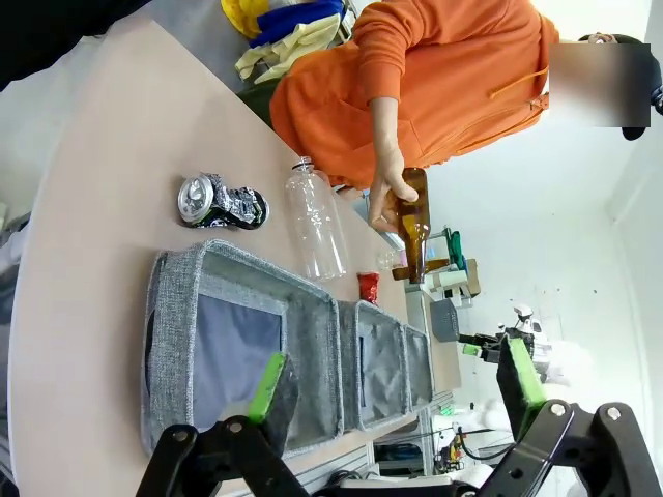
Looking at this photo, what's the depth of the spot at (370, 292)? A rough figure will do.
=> 93 cm
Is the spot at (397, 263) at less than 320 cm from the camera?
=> yes
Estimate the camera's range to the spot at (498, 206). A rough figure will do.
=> 328 cm
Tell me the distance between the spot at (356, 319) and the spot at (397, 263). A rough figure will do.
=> 73 cm
